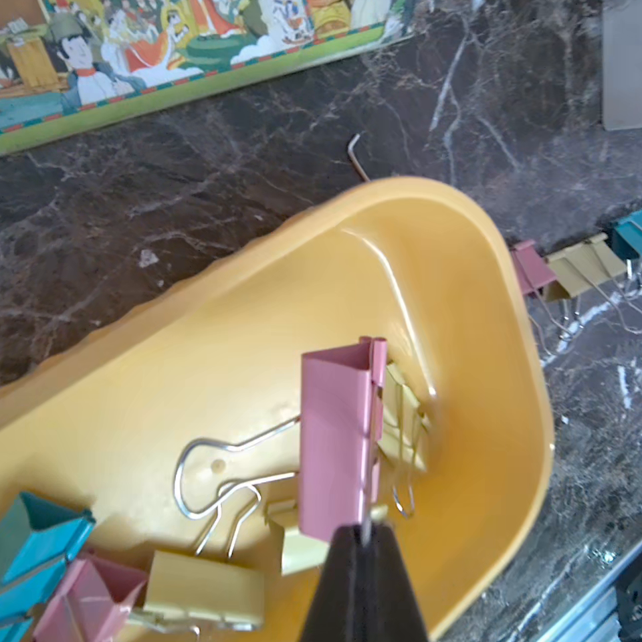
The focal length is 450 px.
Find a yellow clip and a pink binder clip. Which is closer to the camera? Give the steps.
Yellow clip: pixel (192, 587), depth ≈ 17.8 cm
Pink binder clip: pixel (536, 275), depth ≈ 23.8 cm
Depths: 17.8 < 23.8
Answer: yellow clip
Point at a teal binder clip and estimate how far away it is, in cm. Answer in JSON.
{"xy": [10, 582], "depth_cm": 14.3}
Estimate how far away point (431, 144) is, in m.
0.210
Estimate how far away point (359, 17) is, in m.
0.169
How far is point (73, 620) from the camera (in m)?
0.159
